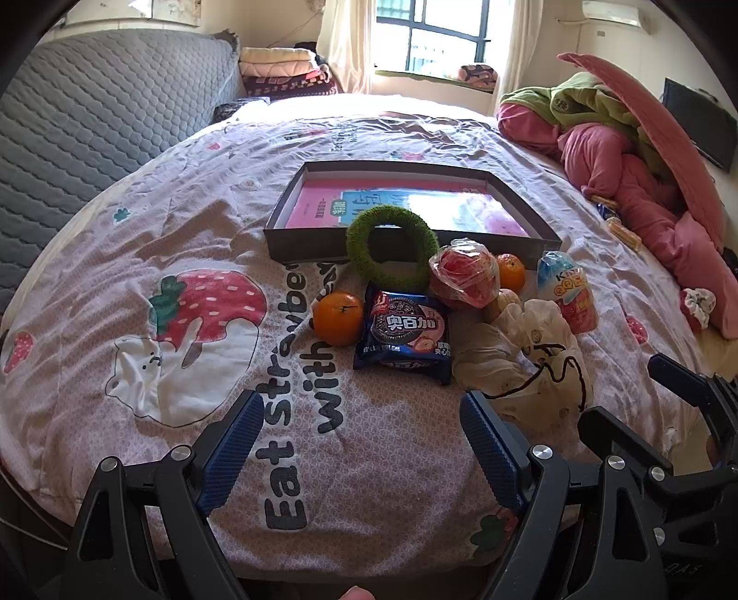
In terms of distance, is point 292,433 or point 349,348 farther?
point 349,348

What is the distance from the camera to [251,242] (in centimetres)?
28.0

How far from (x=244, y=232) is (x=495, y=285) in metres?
0.260

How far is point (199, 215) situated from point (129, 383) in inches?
8.87

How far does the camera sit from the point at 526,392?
134mm

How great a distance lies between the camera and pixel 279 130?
600 mm

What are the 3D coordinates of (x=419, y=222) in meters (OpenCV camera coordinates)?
(0.043, -0.074, 0.215)

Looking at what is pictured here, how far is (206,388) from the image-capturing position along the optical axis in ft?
0.519

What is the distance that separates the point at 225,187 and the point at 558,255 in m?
0.425

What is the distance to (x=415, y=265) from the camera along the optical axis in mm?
254

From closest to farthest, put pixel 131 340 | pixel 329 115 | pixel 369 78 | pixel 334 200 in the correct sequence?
pixel 131 340 → pixel 334 200 → pixel 329 115 → pixel 369 78

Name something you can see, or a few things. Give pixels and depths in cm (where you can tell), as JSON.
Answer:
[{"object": "strawberry-print quilt", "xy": [208, 314], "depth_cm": 19.6}, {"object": "grey quilted headboard", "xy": [92, 120]}, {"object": "white cloth pouch", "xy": [521, 356], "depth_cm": 16.9}, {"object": "green ring", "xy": [391, 245]}, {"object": "shallow dark box", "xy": [295, 243], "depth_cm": 24.1}, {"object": "blue cookie pack", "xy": [405, 336], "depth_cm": 17.9}]

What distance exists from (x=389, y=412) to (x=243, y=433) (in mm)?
92

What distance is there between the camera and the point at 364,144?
0.530 meters

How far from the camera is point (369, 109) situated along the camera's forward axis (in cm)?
82.8

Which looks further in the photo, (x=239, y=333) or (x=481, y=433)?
(x=239, y=333)

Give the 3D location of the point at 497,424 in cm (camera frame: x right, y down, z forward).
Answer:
(4.5, 3.7, 8.5)

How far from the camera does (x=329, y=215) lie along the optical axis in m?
0.312
